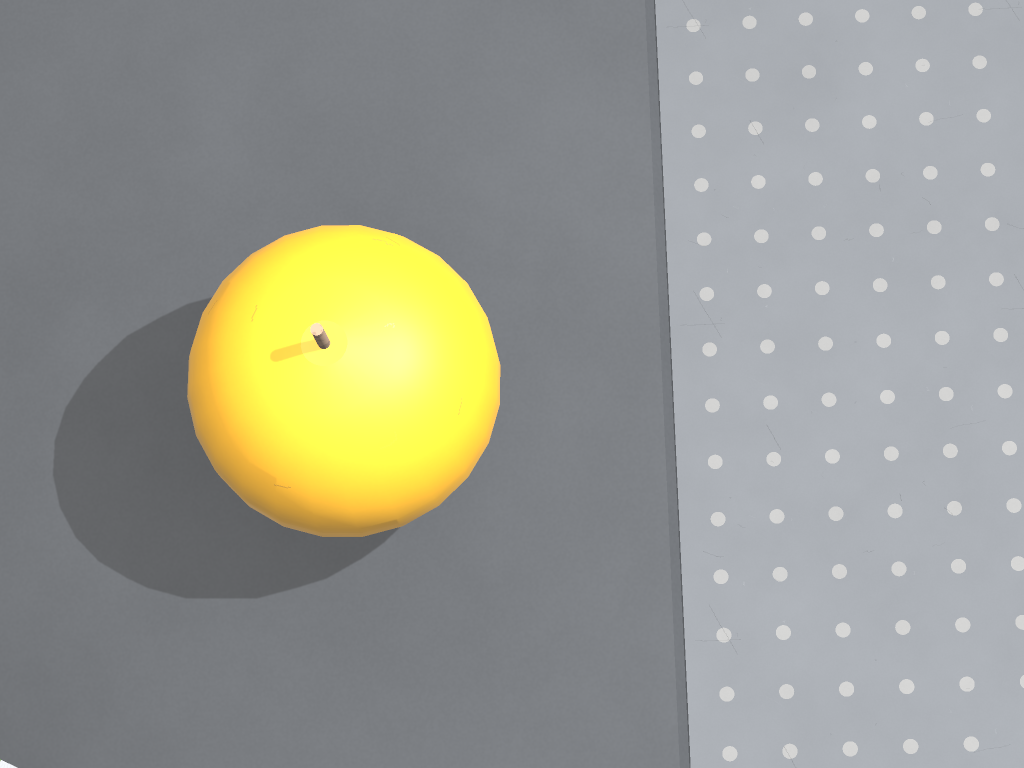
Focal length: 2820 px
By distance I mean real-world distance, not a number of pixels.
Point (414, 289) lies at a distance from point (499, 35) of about 9.3 centimeters.
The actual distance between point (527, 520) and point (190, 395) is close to 7.9 centimeters.
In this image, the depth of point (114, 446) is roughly 61.6 centimeters.
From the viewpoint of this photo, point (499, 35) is 63.3 centimeters away.
